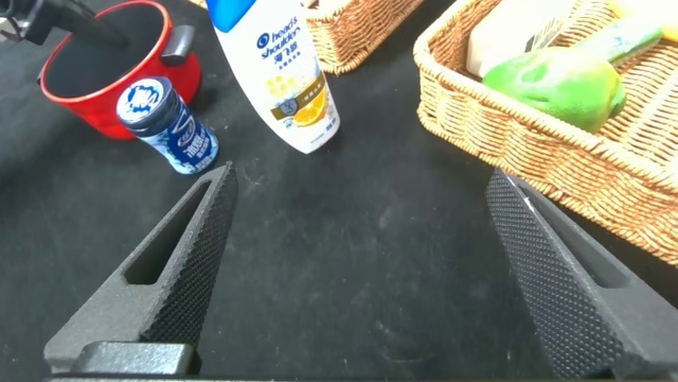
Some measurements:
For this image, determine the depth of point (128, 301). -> 0.072 m
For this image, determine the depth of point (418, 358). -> 0.213 m
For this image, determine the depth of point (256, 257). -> 0.269 m
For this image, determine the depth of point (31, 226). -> 0.348 m
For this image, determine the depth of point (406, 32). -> 0.345 m
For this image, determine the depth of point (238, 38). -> 0.204 m
